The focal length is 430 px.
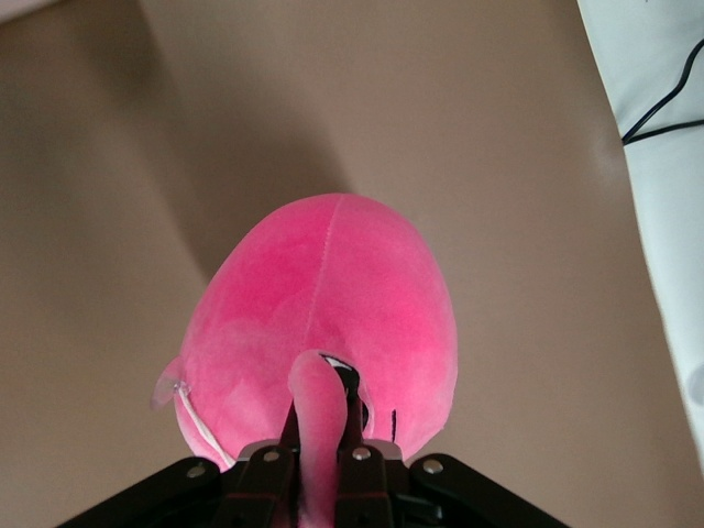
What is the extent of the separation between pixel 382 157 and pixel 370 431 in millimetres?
327

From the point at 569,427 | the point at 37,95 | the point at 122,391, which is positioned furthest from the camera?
the point at 569,427

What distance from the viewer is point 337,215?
215 millimetres

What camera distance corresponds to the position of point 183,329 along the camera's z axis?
1.484 feet

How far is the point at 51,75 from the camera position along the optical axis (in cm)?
39.6

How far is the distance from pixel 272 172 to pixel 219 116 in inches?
2.88

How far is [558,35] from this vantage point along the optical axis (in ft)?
1.40

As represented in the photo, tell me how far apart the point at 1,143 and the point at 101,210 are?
10.7 centimetres

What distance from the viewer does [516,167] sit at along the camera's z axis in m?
0.45

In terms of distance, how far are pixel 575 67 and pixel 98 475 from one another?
68.2 centimetres

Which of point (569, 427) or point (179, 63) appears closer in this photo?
point (179, 63)

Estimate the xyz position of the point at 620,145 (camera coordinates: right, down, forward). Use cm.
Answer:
(28.5, -12.9, 45.2)

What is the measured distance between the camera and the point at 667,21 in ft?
1.45

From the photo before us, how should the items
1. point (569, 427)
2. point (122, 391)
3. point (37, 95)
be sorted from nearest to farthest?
point (37, 95) < point (122, 391) < point (569, 427)

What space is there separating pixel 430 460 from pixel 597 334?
0.47 m

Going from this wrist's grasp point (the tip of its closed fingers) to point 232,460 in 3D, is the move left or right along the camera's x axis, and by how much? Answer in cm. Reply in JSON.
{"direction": "left", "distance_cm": 3.8}

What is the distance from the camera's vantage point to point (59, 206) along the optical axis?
1.375 feet

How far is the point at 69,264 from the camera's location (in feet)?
1.41

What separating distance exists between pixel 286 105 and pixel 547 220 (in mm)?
301

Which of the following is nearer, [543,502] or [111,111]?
[111,111]

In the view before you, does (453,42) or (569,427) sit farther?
(569,427)

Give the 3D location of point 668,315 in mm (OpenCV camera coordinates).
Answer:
(372, 59, 500)

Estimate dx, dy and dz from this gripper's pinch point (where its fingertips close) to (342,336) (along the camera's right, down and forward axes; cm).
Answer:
(0.6, -3.2, 0.7)

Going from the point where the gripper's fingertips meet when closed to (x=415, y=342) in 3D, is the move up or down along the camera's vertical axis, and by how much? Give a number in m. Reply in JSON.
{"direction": "up", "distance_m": 0.026}

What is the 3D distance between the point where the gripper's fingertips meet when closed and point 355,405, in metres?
0.02

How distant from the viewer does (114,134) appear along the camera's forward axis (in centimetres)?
41.1

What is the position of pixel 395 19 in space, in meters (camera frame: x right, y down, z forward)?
(0.040, -0.240, 0.411)
